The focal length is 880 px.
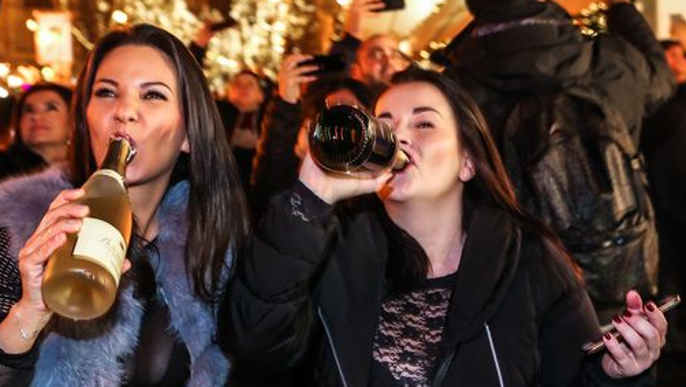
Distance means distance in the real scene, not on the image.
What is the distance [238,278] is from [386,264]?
0.50 metres

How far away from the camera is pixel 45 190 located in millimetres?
2343

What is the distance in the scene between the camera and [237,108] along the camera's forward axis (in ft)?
27.7

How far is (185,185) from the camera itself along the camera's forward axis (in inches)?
106

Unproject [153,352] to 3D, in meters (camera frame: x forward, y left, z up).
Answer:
(2.40, 0.52, -0.44)

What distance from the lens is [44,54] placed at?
66.7ft

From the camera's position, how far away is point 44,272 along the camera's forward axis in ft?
5.83

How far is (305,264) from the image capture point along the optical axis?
2092 millimetres

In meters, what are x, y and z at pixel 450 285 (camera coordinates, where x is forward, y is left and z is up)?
(2.55, -0.31, -0.26)

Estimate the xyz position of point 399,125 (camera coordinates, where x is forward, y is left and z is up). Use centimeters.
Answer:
(263, -17, 20)

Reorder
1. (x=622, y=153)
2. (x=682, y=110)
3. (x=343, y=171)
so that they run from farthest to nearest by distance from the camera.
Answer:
(x=682, y=110)
(x=622, y=153)
(x=343, y=171)

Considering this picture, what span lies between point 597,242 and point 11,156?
3075mm

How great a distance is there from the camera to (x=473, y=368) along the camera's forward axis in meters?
2.35

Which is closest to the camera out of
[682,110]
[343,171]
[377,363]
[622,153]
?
[343,171]

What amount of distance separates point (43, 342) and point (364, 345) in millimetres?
836

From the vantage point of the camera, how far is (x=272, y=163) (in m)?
5.13

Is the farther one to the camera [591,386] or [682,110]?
[682,110]

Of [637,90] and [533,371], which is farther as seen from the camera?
[637,90]

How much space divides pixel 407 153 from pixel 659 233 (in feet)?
19.6

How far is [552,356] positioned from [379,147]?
34.9 inches

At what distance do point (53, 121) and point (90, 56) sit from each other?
238 cm

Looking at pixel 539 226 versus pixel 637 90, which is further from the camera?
pixel 637 90

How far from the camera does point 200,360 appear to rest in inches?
96.8
